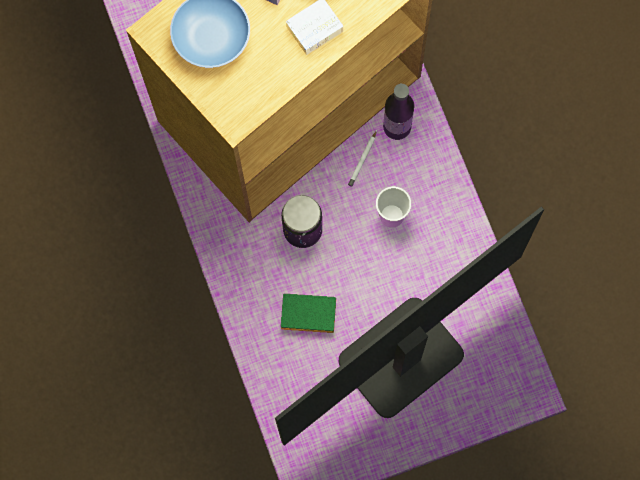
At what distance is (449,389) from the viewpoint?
10.813 feet

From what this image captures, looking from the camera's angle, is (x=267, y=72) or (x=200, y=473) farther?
(x=200, y=473)

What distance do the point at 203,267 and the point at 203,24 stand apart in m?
0.631

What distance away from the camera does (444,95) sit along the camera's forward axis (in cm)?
432.4

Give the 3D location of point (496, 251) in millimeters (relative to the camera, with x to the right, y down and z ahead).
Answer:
(318, 21, 2917)

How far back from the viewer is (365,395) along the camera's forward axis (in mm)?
3285

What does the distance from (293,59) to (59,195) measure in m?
1.523

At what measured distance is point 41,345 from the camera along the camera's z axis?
164.32 inches

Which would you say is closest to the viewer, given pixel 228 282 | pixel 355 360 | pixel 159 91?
pixel 355 360

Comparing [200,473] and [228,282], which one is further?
[200,473]

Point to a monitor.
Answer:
(401,346)

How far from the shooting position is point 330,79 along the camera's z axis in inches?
124.81

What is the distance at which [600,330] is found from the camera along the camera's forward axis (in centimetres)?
416.8

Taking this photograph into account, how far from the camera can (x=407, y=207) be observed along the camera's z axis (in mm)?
3314

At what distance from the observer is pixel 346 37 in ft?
9.553

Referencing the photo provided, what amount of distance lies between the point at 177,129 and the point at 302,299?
43.0 centimetres

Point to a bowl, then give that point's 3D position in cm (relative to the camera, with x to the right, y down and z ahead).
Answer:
(210, 31), at (-19.7, -37.6, 291.3)

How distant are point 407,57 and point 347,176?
0.280 metres

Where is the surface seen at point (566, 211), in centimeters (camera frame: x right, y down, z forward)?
(64.7, -7.5, 424.4)
